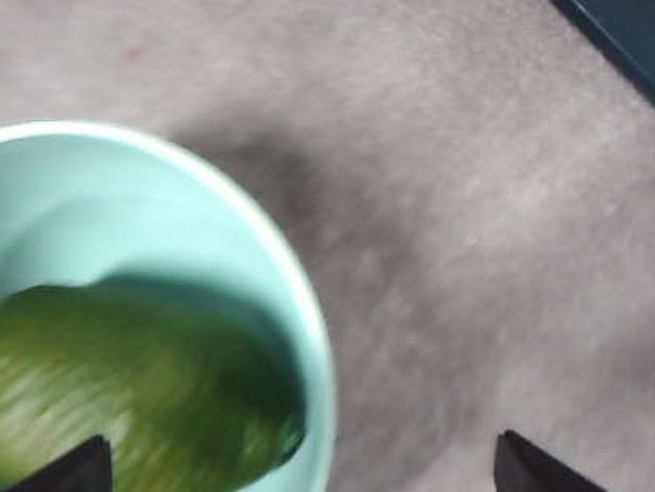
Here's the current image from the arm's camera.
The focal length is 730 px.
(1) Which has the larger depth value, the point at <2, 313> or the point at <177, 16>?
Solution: point at <177, 16>
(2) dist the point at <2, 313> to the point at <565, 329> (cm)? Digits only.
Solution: 14.0
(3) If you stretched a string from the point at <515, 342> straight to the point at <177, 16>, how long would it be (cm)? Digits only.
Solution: 13.0
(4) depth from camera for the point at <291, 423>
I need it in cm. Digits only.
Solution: 17.3
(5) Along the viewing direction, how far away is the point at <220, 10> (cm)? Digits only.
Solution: 20.7
